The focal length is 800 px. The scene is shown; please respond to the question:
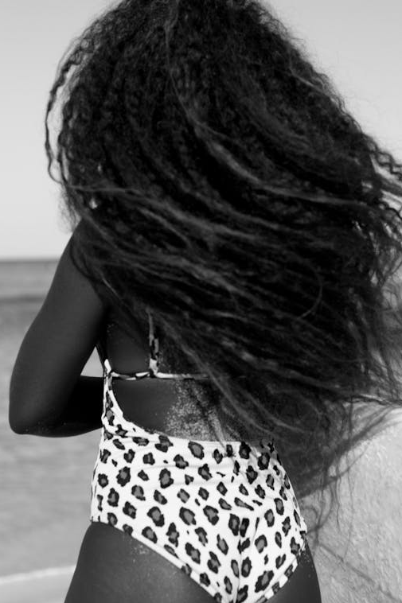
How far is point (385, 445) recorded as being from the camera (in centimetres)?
169

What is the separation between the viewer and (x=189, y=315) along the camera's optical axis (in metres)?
1.17

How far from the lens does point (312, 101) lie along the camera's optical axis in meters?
1.30

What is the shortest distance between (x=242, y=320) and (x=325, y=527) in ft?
2.81

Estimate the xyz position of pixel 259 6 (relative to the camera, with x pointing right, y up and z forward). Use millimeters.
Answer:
(103, 516, 1377)

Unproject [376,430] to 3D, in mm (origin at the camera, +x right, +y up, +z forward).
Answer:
(374, -276, 1721)

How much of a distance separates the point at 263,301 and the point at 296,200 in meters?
0.16

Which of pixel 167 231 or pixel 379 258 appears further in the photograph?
pixel 379 258

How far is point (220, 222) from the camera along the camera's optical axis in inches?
46.2

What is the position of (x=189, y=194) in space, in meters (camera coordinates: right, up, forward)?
(-0.02, 0.16, 1.17)

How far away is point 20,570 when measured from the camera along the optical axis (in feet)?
15.6

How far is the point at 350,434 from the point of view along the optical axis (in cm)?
172

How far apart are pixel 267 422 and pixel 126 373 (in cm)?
23

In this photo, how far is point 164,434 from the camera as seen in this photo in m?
1.24

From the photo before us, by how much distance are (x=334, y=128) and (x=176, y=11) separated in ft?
1.05

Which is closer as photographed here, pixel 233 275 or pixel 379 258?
pixel 233 275

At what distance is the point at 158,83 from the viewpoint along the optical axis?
1.23 m

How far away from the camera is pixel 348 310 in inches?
52.0

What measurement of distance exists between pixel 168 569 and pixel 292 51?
2.79 feet

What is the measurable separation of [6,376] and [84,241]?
10290 mm
